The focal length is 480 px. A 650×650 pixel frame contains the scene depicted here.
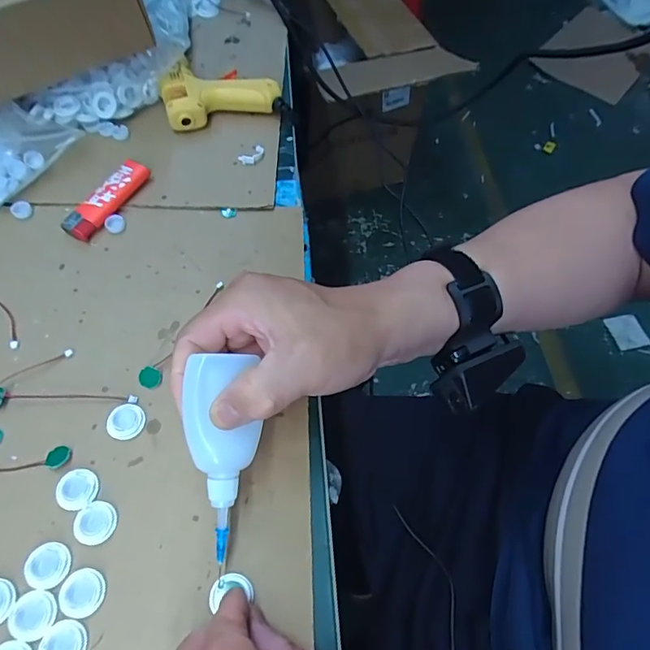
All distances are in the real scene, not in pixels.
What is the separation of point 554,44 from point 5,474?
228.5 centimetres

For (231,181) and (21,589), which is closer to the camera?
(21,589)

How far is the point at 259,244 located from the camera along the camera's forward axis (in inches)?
14.84

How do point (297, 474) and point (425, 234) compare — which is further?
point (425, 234)

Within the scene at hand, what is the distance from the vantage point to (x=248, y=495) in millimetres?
287

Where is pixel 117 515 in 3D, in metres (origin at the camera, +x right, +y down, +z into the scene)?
(-0.120, 0.110, 0.276)

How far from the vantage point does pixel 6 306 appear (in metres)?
0.340

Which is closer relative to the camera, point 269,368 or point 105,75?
point 269,368

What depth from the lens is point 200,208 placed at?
390 millimetres

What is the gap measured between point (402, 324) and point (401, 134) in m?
1.080

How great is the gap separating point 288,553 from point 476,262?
0.695 ft

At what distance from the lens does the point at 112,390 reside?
316mm

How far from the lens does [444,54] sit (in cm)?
105.7

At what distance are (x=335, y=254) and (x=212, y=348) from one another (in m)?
1.021

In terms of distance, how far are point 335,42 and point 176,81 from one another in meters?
1.001

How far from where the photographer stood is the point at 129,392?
1.038 ft

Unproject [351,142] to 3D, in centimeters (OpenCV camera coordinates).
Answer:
(6.8, -47.1, 123.2)

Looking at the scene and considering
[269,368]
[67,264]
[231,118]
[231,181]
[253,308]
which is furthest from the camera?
[231,118]

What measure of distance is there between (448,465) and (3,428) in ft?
1.128

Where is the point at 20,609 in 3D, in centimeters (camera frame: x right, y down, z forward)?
(-15.9, 14.9, 24.9)

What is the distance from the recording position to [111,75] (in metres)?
0.430

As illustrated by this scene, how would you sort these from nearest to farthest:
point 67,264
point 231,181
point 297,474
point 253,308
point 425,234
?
point 253,308 → point 297,474 → point 67,264 → point 231,181 → point 425,234

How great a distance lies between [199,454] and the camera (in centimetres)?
25.1
